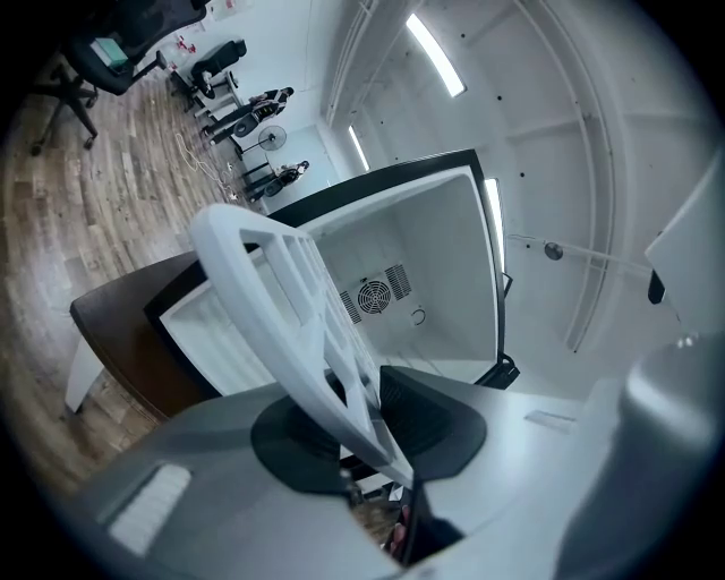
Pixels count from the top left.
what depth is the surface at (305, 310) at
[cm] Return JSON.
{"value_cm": 7.3}

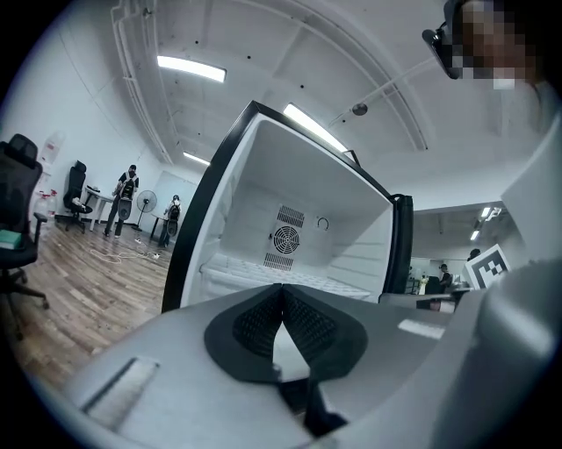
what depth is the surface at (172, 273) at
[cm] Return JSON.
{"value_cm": 10.9}

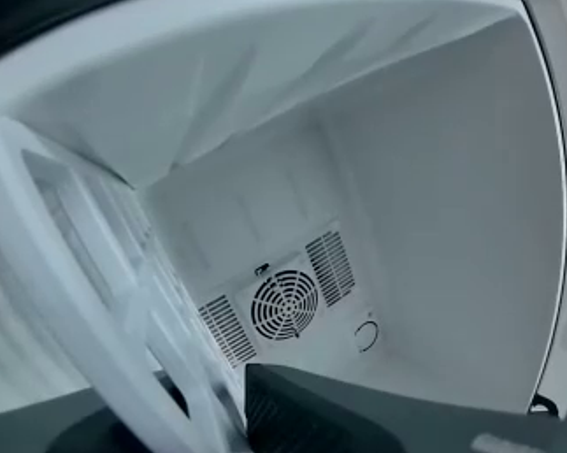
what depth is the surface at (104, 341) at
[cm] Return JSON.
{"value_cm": 3.5}

